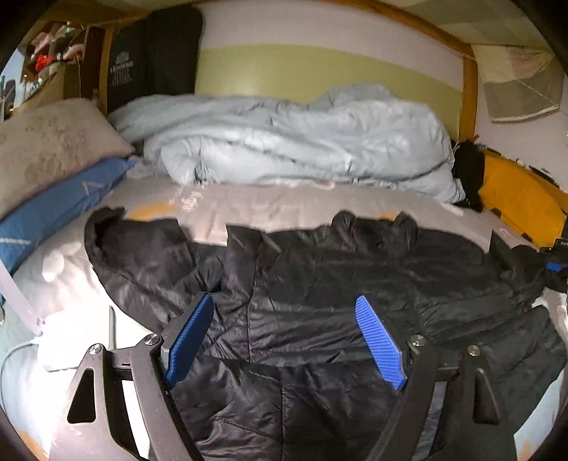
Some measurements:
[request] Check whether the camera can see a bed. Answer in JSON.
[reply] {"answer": true}
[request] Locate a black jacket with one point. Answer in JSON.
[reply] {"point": [320, 284]}
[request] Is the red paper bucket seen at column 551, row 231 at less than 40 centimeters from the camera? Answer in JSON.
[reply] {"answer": null}
